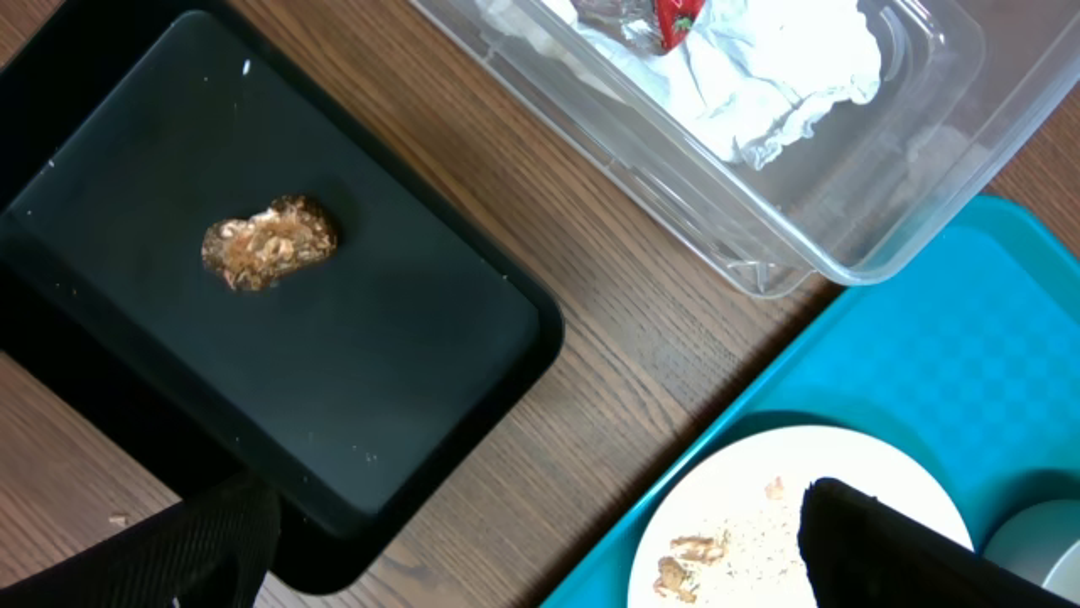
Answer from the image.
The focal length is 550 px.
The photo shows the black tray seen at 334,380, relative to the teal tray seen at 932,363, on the left.
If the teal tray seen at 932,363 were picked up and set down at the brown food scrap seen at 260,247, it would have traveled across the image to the left.
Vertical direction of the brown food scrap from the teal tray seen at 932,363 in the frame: up
